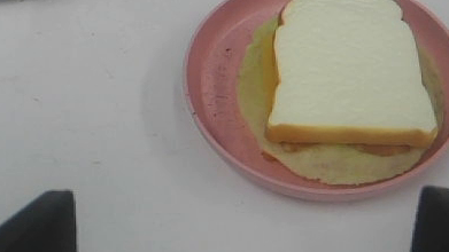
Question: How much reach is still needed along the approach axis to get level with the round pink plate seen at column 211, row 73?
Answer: 0.320 m

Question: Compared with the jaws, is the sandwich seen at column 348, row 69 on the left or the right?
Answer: right

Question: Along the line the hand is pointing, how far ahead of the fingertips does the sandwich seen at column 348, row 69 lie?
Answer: 0.268 m

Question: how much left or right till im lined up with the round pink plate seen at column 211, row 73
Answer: left: 0.019 m

